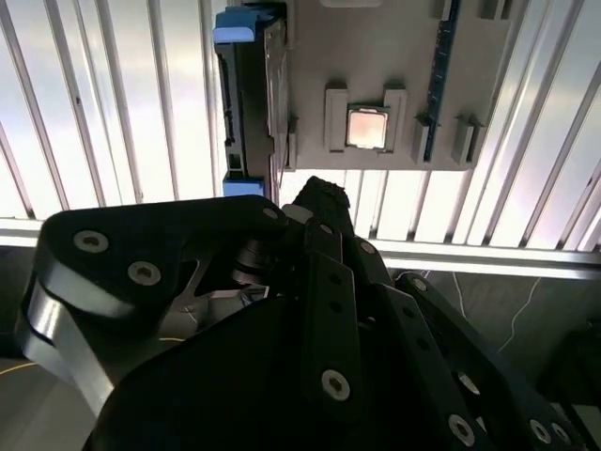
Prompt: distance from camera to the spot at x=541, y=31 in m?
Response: about 0.286 m

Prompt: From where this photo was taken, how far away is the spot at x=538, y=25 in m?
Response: about 0.284 m

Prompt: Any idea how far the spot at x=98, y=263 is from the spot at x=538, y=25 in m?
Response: about 0.348 m

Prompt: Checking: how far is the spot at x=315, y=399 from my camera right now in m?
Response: about 0.060 m

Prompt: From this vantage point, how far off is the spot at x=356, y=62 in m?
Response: about 0.292 m

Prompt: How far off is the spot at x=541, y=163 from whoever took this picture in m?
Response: about 0.343 m

